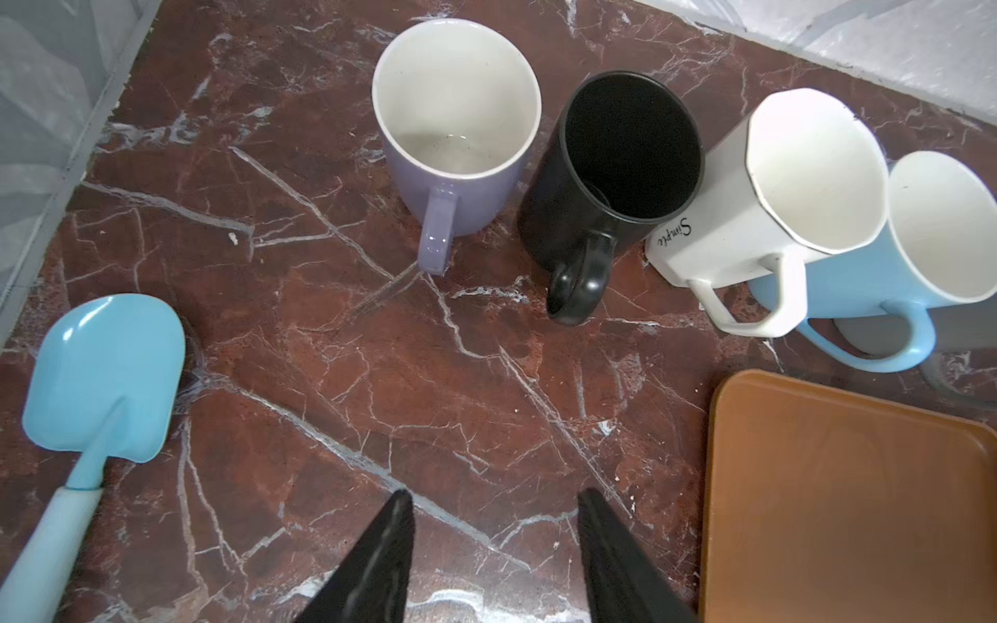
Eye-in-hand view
To separate the mug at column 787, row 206 from the gripper, is it good advice to move the mug toward the camera image's left?

no

Which sideways direction, right or left, would bring the gripper nearer to the mug as the camera sees it?

right

Dragging the handle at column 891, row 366 to the right in the image: away from the centre or toward the centre?

away from the centre

Suppose a robot must pull the handle, not push it, so it ends up further off-centre in the image. Which side of the handle should the gripper hold, left or right?

right

